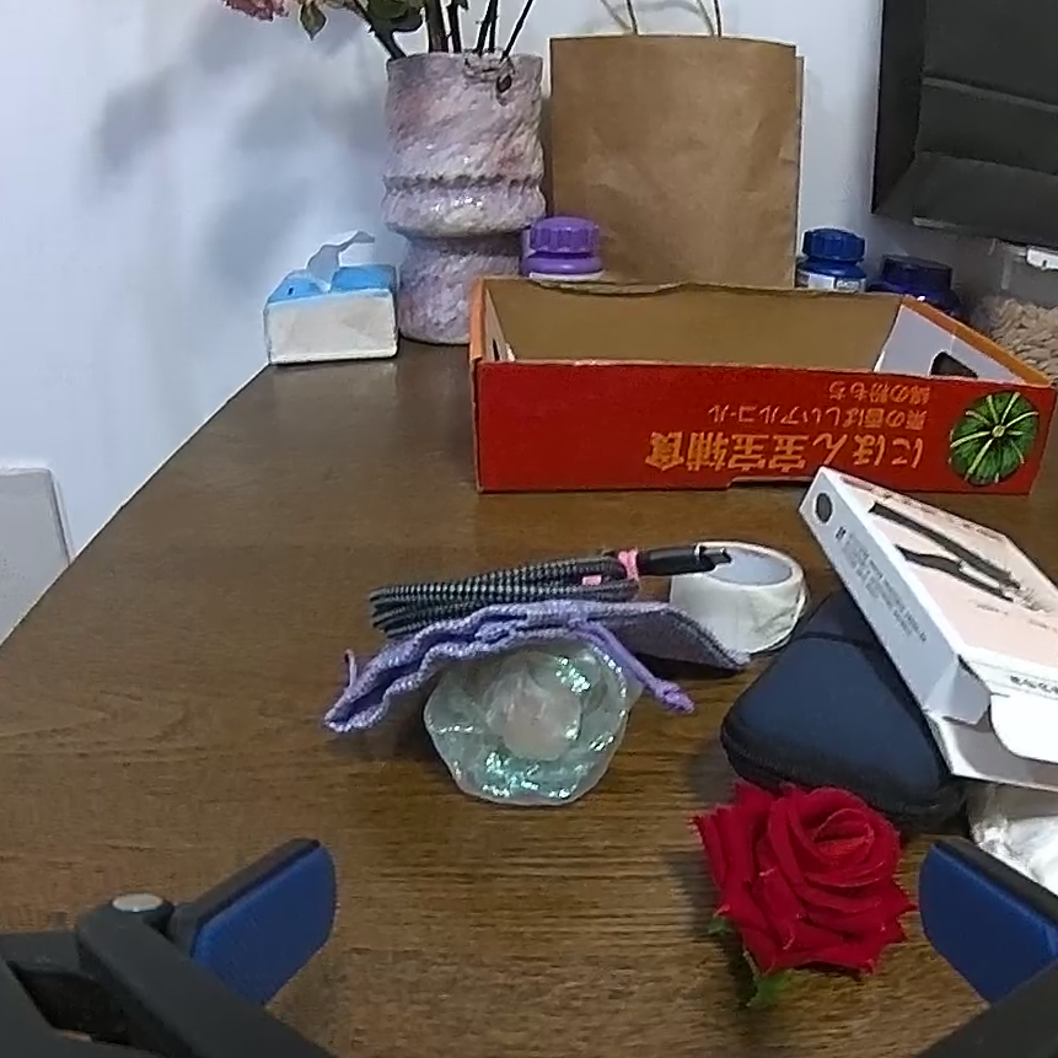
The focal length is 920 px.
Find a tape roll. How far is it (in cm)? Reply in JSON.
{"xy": [745, 589], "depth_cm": 32.9}
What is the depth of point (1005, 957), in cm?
10.9
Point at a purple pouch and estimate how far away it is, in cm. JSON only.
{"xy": [472, 630], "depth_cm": 23.6}
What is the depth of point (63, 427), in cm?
84.1
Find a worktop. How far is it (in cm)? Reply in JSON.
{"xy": [144, 589], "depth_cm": 37.3}
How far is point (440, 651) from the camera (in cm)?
23.9
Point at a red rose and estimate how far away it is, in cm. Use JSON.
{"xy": [809, 882], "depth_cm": 21.3}
